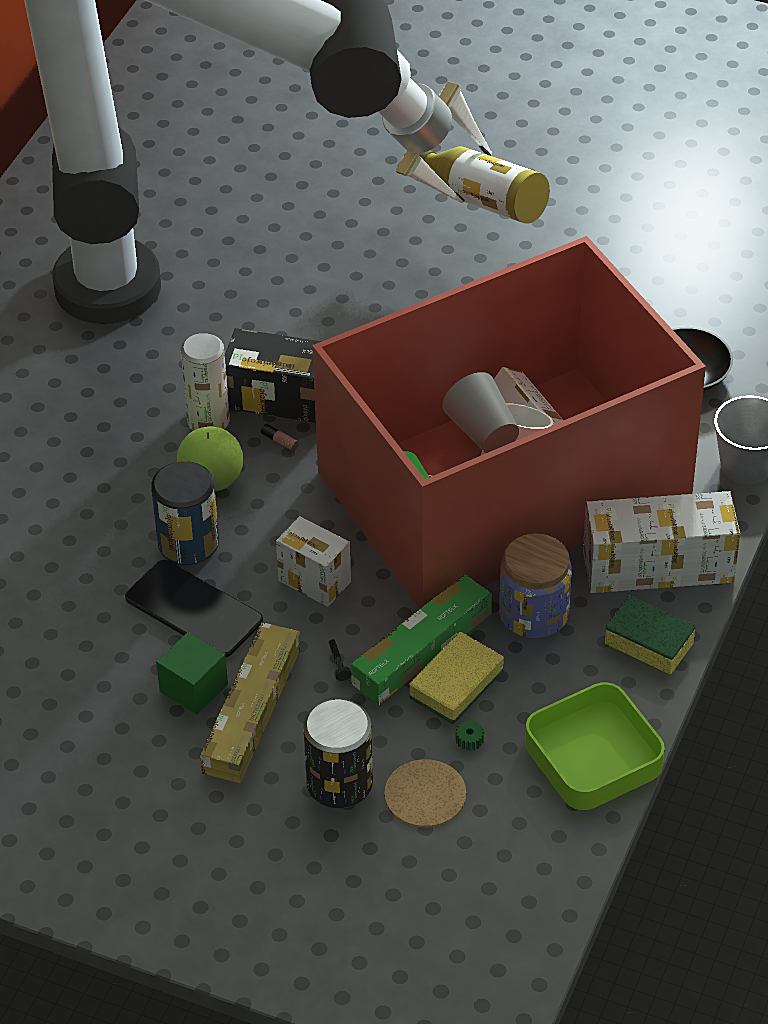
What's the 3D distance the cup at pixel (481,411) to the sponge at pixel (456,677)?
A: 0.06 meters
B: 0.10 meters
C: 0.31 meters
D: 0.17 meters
C: 0.31 meters

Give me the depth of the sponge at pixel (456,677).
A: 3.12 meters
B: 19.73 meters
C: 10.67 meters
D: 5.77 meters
A: 3.12 meters

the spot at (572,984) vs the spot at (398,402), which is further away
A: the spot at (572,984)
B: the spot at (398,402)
B: the spot at (398,402)

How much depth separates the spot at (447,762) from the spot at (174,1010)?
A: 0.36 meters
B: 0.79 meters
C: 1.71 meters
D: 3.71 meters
B: 0.79 meters

